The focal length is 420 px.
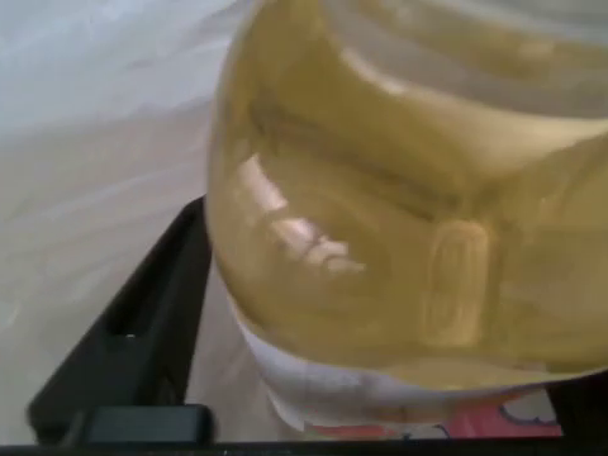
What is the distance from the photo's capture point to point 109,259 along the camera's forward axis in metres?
0.15

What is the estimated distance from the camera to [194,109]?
178mm

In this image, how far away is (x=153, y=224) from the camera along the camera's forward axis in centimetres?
15.8

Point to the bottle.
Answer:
(445, 215)

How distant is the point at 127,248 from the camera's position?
156 mm

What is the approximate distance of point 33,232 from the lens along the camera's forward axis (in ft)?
0.50

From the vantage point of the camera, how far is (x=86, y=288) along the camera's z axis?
154mm

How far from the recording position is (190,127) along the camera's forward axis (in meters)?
0.17

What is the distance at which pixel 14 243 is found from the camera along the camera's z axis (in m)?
0.15
